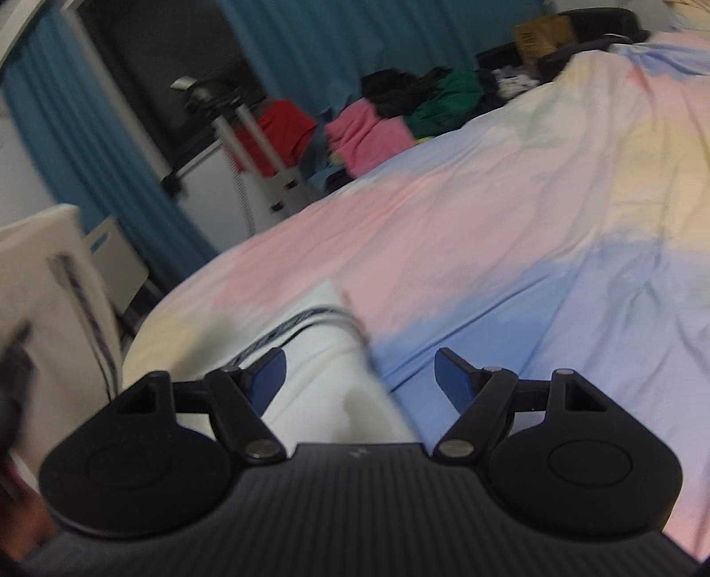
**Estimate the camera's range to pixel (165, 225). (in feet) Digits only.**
5.5

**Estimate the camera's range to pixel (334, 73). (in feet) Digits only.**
4.7

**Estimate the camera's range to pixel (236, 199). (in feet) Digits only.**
5.9

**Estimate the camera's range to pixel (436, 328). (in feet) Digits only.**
1.0

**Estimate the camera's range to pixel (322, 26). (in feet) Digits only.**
4.2

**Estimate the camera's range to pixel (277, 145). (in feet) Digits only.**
4.3

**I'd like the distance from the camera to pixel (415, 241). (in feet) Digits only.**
1.4

